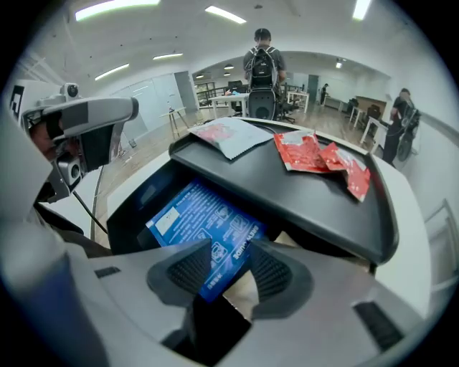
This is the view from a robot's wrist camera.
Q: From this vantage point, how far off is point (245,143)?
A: Close to 11.5 cm.
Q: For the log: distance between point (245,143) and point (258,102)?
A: About 116.6 cm, straight-line.
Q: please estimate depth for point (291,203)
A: The depth is 6.5 cm.
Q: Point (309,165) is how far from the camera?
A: It's about 8.3 cm away.
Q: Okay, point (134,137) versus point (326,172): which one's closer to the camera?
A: Going with point (326,172).
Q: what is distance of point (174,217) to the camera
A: Its depth is about 12.7 cm.
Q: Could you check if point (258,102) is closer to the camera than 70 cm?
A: no
